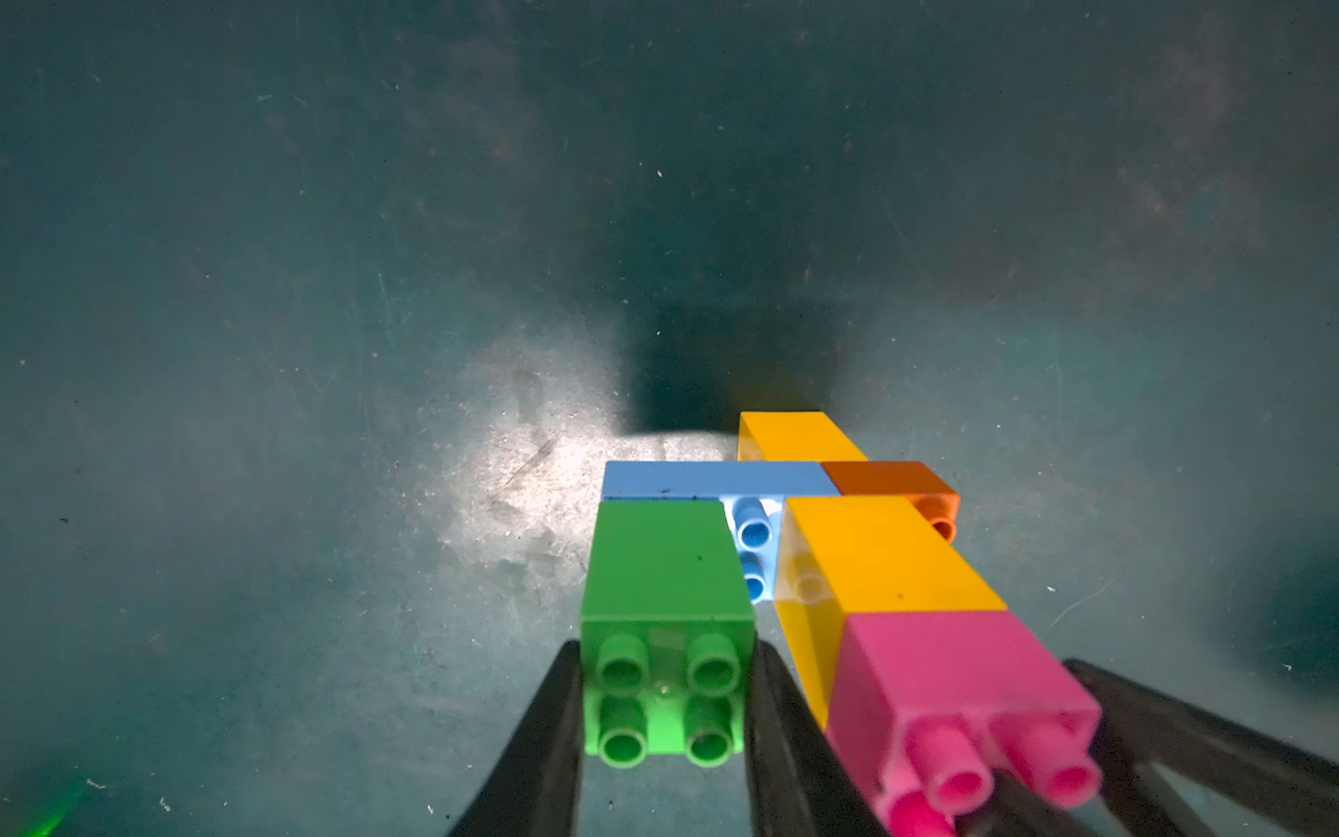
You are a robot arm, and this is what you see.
Query: Is the square green plastic brick at (667, 612)'s width bigger than 1 centimetre?
a. No
b. Yes
Result: b. Yes
Query: Looking at this photo, what's the depth of the square green plastic brick at (667, 612)?
a. 8.3 centimetres
b. 12.6 centimetres
Result: a. 8.3 centimetres
Query: Looking at this photo, what's the depth of the long blue brick at (750, 486)?
a. 6.5 centimetres
b. 43.5 centimetres
c. 23.1 centimetres
d. 12.2 centimetres
Result: d. 12.2 centimetres
